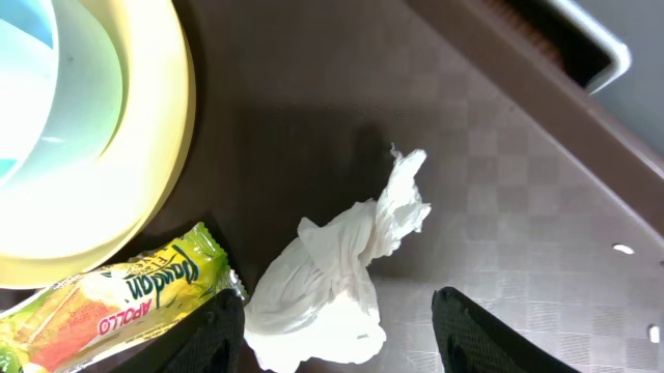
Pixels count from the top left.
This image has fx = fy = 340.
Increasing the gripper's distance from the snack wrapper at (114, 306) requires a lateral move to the right.
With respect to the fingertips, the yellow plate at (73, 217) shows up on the left side of the frame.
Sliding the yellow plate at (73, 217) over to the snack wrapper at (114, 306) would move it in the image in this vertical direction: down.
